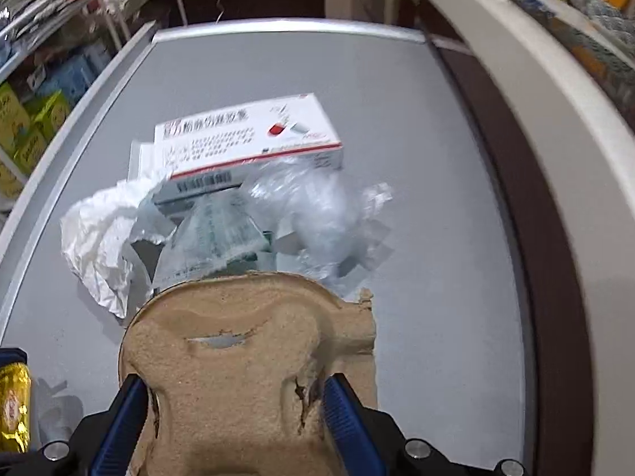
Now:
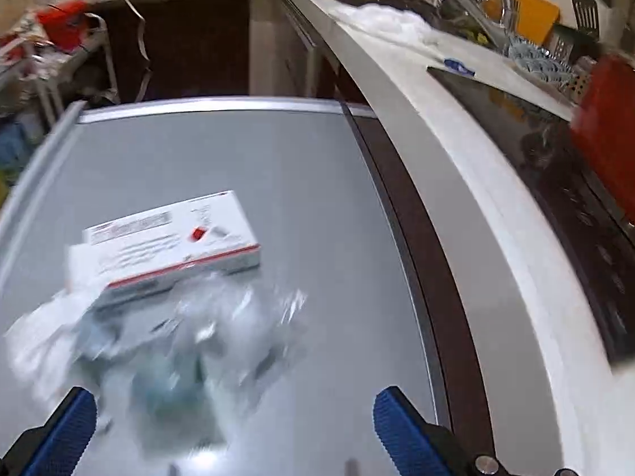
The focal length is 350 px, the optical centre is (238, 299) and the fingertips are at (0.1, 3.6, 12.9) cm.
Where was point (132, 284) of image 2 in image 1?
[202, 175]
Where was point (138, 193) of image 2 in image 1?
[210, 100]
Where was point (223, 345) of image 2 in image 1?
[300, 239]
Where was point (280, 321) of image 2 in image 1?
[365, 214]
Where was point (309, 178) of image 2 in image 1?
[393, 93]
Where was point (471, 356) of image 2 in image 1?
[564, 255]
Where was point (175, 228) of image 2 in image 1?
[250, 124]
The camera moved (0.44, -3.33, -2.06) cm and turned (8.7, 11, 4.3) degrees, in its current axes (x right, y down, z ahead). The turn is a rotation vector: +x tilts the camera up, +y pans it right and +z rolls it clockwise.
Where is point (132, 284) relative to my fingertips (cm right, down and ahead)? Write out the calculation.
Match in image 1: (202, 175)
Lens distortion: too large to triangulate
Depth ≈ 23.5 cm
Right of the camera ≈ -7.3 cm
Down from the camera ≈ -1.0 cm
Offset = (right, down, depth) - fingertips = (-7.3, -1.0, 23.5) - (0.1, 3.6, 12.9) = (-7.4, -4.6, 10.6) cm
Between the fingers? no
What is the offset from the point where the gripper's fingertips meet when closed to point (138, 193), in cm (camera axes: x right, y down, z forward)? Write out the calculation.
Match in image 1: (210, 100)
Lens distortion: too large to triangulate
Depth ≈ 31.5 cm
Right of the camera ≈ -9.5 cm
Down from the camera ≈ -10.2 cm
Offset = (right, down, depth) - fingertips = (-9.5, -10.2, 31.5) - (0.1, 3.6, 12.9) = (-9.6, -13.8, 18.6) cm
Between the fingers? no
